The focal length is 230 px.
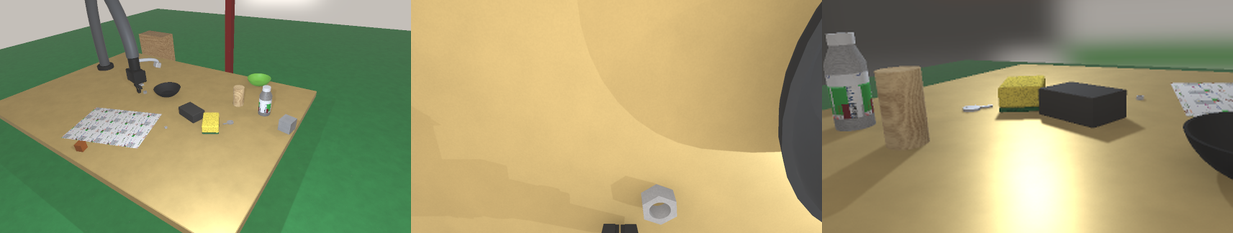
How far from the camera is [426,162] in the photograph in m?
0.113

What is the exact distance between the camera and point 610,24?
0.285 feet

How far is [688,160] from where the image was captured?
111mm

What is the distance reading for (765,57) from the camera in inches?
3.59

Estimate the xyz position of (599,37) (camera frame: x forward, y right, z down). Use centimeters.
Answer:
(8.9, -0.7, -3.0)

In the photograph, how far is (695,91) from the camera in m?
0.097

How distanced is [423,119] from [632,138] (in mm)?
93

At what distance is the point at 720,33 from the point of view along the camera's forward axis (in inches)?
3.46

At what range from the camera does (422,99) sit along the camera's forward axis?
100 mm

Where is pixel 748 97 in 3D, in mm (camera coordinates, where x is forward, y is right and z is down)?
(98, 55, -8)

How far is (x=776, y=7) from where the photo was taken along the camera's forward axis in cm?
8.4

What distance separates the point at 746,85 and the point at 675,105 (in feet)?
0.096

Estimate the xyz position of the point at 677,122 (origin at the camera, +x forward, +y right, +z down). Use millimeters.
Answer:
(103, 27, 2)

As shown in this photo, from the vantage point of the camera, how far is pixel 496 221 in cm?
12.8

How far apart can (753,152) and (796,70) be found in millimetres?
59
